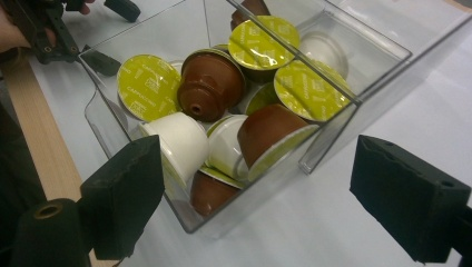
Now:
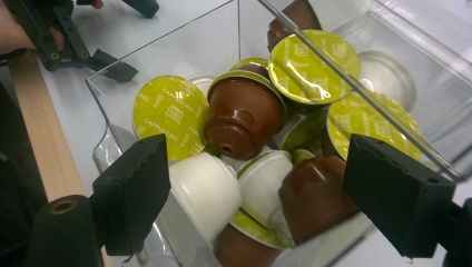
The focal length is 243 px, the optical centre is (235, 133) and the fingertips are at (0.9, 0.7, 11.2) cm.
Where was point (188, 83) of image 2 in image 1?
[164, 63]
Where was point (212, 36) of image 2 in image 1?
[183, 26]
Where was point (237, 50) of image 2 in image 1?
[207, 41]
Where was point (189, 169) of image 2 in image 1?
[166, 123]
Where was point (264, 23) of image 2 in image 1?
[227, 16]
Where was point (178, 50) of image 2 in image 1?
[155, 41]
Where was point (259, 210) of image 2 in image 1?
[226, 162]
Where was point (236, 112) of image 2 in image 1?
[202, 77]
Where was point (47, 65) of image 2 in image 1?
[41, 58]
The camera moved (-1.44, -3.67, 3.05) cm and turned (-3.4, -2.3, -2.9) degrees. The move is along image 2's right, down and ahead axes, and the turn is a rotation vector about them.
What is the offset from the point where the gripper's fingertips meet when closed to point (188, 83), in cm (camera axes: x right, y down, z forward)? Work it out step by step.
In image 1: (164, 63)
Lens distortion: small
With the camera's turn undone = (164, 63) rotated by (3.4, 2.3, 2.9) degrees = (177, 45)
Disparity in y = 45 - 83 = -38 px
Pixels from centre = 45 - 133 = -88 px
Depth = (focal length * move down - pixels from centre * move ahead) / disparity = (243 * (-3.67) - (-88) * 3.05) / (-38) = (-891.81 - (-268.4)) / (-38) = -623.41 / (-38) = 16.4 cm
Right of the camera = (x - centre x) * depth / focal length = (188 - 235) * 16.4 / 243 = -3.2 cm
Down from the camera = (y - centre y) * depth / focal length = (83 - 133) * 16.4 / 243 = -3.4 cm
Offset = (right, down, depth) - fingertips = (-3.2, -3.4, 16.4) - (0.9, 0.7, 11.2) = (-4.1, -4.1, 5.2) cm
Would the fingertips close on that exact spot? no
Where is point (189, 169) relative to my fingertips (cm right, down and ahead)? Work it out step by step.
In image 1: (166, 123)
Lens distortion: small
With the camera's turn undone = (166, 123) rotated by (3.4, 2.3, 2.9) degrees = (177, 105)
Disparity in y = 105 - 169 = -64 px
Pixels from centre = 105 - 133 = -28 px
Depth = (focal length * move down - pixels from centre * move ahead) / disparity = (243 * (-3.67) - (-28) * 3.05) / (-64) = (-891.81 - (-85.4)) / (-64) = -806.41 / (-64) = 12.6 cm
Right of the camera = (x - centre x) * depth / focal length = (189 - 235) * 12.6 / 243 = -2.4 cm
Down from the camera = (y - centre y) * depth / focal length = (169 - 133) * 12.6 / 243 = 1.9 cm
Offset = (right, down, depth) - fingertips = (-2.4, 1.9, 12.6) - (0.9, 0.7, 11.2) = (-3.3, 1.2, 1.4) cm
Would the fingertips close on that exact spot? maybe
